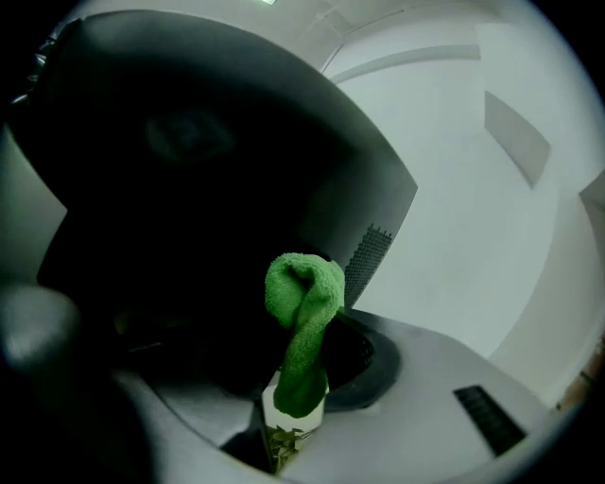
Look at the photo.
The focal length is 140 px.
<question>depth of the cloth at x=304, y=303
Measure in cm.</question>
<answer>7.8</answer>
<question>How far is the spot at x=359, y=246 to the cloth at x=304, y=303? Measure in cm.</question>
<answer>8.0</answer>
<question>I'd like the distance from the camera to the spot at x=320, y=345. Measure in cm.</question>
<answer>7.2</answer>
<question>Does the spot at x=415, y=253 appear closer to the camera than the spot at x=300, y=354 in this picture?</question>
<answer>nope</answer>
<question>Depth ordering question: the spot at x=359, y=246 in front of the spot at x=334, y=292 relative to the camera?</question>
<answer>nope</answer>
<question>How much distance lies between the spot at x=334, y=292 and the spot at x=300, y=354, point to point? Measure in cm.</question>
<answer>4.2</answer>
